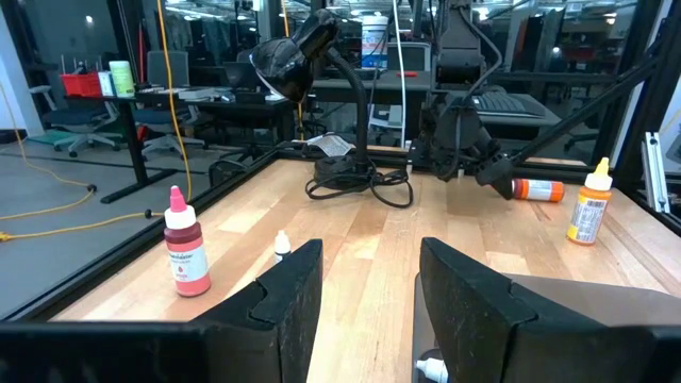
As seen in the photo, from the red bottle seen at 186,255 the gripper is off to the right.
Best lateral move for the gripper to clear the tiny white-capped bottle seen at 282,245: right.
